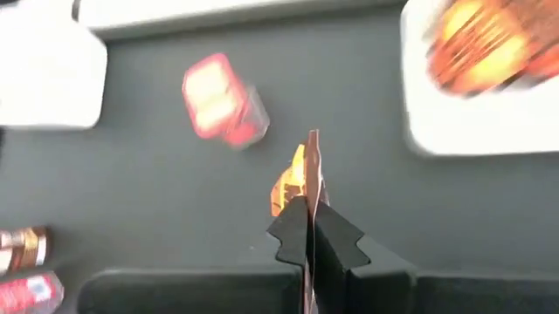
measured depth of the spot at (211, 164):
35.1cm
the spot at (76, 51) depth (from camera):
37.1cm
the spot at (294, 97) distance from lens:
33.4cm
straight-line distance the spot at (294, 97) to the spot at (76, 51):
29.8cm
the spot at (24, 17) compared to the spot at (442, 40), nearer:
the spot at (442, 40)
